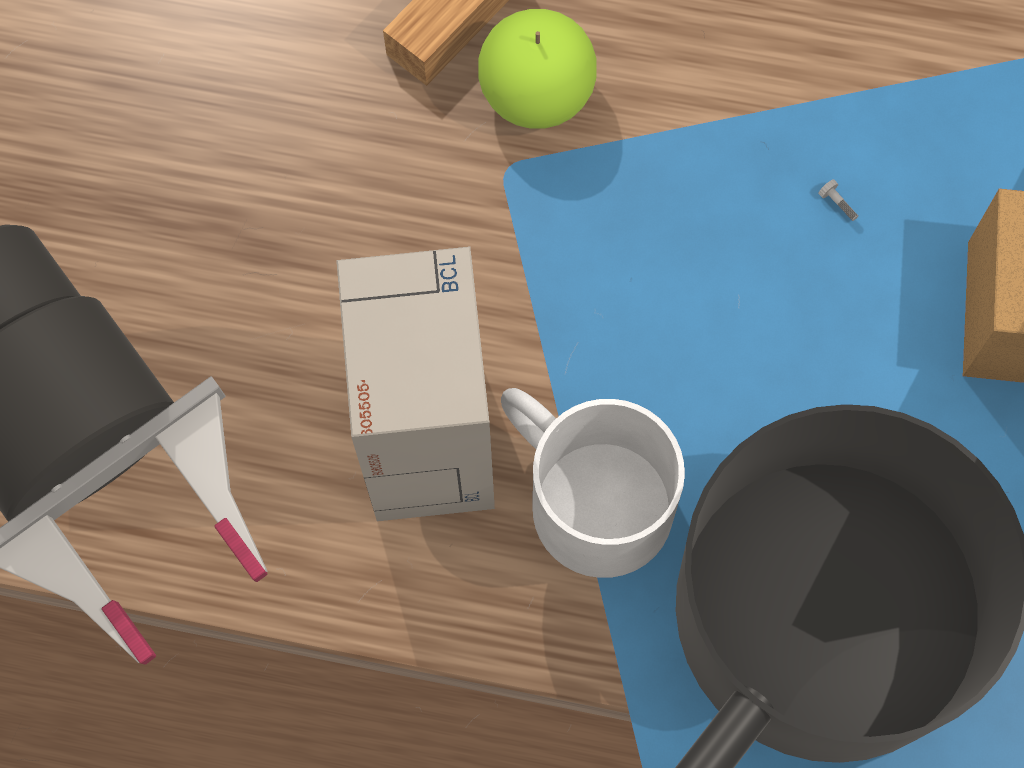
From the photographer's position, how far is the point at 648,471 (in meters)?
1.043

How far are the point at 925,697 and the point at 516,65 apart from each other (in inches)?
16.16

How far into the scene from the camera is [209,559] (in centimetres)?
103.3

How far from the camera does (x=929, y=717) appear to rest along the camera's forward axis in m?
0.999

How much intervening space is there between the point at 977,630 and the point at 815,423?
0.151 metres

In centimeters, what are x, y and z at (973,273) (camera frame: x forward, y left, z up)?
(106.2, -25.9, 6.2)

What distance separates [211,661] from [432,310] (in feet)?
2.901

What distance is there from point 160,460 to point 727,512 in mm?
314

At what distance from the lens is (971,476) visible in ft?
3.156

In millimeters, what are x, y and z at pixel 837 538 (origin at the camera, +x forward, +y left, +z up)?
(1030, -177, -84)

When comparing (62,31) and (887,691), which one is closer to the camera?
(887,691)

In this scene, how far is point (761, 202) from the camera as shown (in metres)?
1.097

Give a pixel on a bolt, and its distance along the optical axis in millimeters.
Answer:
(837, 198), 1089 millimeters

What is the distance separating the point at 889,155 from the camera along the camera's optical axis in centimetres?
110.6

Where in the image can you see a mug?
(600, 481)

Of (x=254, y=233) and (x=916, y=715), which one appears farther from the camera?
(x=254, y=233)

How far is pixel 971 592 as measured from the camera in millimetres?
1020

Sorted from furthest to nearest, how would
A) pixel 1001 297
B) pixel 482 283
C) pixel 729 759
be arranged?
1. pixel 482 283
2. pixel 1001 297
3. pixel 729 759

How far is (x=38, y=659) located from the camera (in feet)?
5.612
